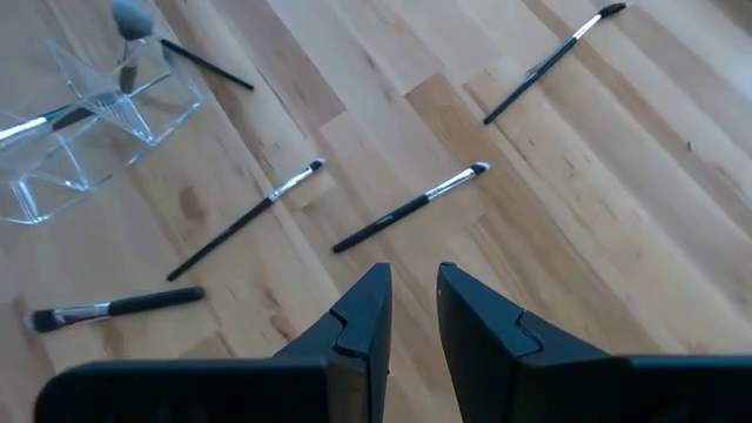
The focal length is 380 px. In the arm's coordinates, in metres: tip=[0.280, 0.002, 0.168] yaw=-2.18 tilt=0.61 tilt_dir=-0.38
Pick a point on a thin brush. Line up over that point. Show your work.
Thin brush: pixel (45, 321)
Spot straight below the gripper: (436, 291)
Gap right in the image ≈ -0.308 m
Gap up in the image ≈ -0.025 m
Image right, in the arm's axes = (cos(yaw), sin(yaw)) = (cos(-2.18), sin(-2.18)) = (-0.572, -0.820)
Image up, in the arm's axes = (-sin(yaw), cos(yaw)) = (0.820, -0.572)
Move = gap right × image right + gap up × image up = -0.308 × (-0.572, -0.820) + (-0.025) × (0.820, -0.572) = (0.156, 0.267) m
New position = tip + move = (0.280, 0.002) + (0.156, 0.267) = (0.436, 0.269) m
Distance to move = √(0.156² + 0.267²) = 0.309 m
Lined up to begin with (within 0.02 m)? 0.309 ≥ 0.02, so no
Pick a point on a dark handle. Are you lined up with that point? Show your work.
Dark handle: pixel (160, 300)
Spot straight below the gripper: (436, 291)
Gap right in the image ≈ -0.213 m
Gap up in the image ≈ -0.007 m
Image right, in the arm's axes = (cos(yaw), sin(yaw)) = (cos(-2.18), sin(-2.18)) = (-0.572, -0.820)
Image up, in the arm's axes = (-sin(yaw), cos(yaw)) = (0.820, -0.572)
Move = gap right × image right + gap up × image up = -0.213 × (-0.572, -0.820) + (-0.007) × (0.820, -0.572) = (0.116, 0.179) m
New position = tip + move = (0.280, 0.002) + (0.116, 0.179) = (0.396, 0.181) m
Distance to move = √(0.116² + 0.179²) = 0.213 m
Lined up (within 0.02 m)? 0.213 ≥ 0.02, so no
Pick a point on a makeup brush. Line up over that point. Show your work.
Makeup brush: pixel (478, 168)
Spot straight below the gripper: (436, 291)
Gap right in the image ≈ 0.035 m
Gap up in the image ≈ 0.094 m
Image right, in the arm's axes = (cos(yaw), sin(yaw)) = (cos(-2.18), sin(-2.18)) = (-0.572, -0.820)
Image up, in the arm's axes = (-sin(yaw), cos(yaw)) = (0.820, -0.572)
Move = gap right × image right + gap up × image up = 0.035 × (-0.572, -0.820) + 0.094 × (0.820, -0.572) = (0.057, -0.082) m
New position = tip + move = (0.280, 0.002) + (0.057, -0.082) = (0.337, -0.080) m
Distance to move = √(0.057² + (-0.082)²) = 0.100 m
Lined up to begin with (within 0.02 m)? 0.100 ≥ 0.02, so no
